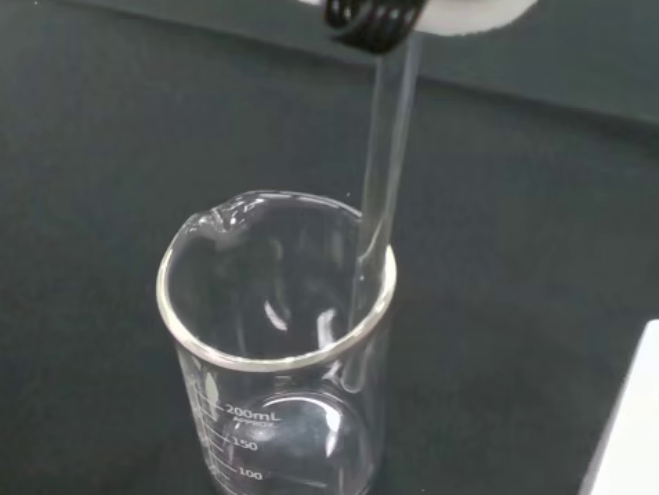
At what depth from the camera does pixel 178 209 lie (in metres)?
0.40

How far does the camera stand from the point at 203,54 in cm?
49.1

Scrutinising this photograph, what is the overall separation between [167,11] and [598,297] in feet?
1.05

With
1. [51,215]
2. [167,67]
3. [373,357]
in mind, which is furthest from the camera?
[167,67]

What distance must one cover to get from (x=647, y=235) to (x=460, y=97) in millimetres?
129

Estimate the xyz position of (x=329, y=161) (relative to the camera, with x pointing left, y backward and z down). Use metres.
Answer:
(0.000, -0.421, -0.043)

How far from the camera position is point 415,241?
0.38m

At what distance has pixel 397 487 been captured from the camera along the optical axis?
0.29 meters

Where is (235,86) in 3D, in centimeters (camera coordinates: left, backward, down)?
(5.2, -46.8, -8.9)

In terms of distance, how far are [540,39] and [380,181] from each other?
0.16 metres

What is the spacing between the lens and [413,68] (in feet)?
1.55

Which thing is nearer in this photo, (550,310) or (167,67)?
(550,310)

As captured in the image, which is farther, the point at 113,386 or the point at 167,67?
the point at 167,67

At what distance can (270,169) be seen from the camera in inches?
16.46

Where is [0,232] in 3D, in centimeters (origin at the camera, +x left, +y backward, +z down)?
(15.1, -39.1, -0.7)

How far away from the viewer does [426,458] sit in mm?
303

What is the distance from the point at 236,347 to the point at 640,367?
124 mm

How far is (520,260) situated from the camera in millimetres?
370

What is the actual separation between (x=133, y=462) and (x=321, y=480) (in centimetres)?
7.7

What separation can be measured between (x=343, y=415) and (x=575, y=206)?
19.5cm

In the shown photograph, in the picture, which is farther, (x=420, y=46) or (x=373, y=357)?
(x=420, y=46)

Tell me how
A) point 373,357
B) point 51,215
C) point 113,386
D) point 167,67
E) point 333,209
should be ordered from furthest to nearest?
point 167,67 → point 51,215 → point 113,386 → point 333,209 → point 373,357

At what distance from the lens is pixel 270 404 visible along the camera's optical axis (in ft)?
0.75
